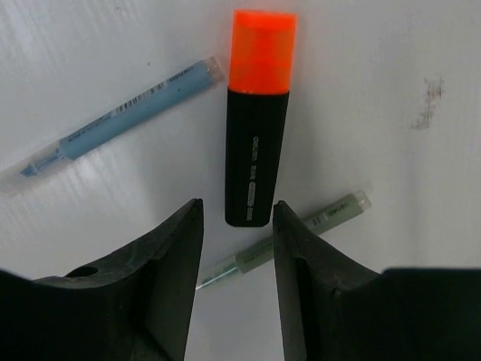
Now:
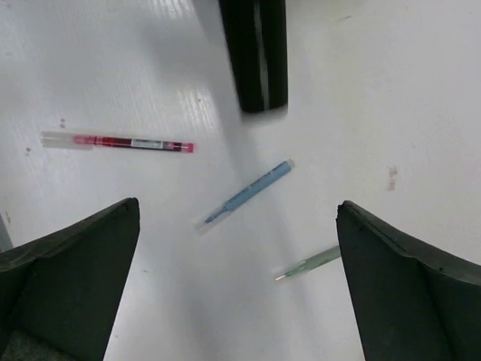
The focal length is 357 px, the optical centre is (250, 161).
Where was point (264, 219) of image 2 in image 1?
[151, 173]
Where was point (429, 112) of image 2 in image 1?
out of view
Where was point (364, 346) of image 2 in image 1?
on the gripper
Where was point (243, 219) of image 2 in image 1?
[107, 172]
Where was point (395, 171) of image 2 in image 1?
[439, 91]
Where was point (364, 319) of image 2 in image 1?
on the gripper
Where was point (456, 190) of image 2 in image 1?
out of view
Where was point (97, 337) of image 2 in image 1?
on the gripper
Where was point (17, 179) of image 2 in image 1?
out of view
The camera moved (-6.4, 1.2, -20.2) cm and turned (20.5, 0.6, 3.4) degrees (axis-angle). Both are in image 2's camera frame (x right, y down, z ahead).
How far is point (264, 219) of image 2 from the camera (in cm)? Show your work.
Match in image 1: (151, 173)
Lens distortion: small
Corrected for the turn = (151, 173) rotated by (-20.5, -0.6, -3.4) degrees = (143, 315)
Parallax in x = 143 − 264 = -121 px
Pixels from centre = 143 − 250 = -107 px
Depth = (focal length × move right − pixels from centre × move ahead) / parallax = (357 × (-6.4) − (-107) × (-20.2)) / (-121) = (-2284.8 − 2161.4) / (-121) = -4446.2 / (-121) = 36.7 cm
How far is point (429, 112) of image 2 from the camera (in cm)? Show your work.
Match in image 1: out of view, so can't triangulate
Depth ≈ 38.1 cm
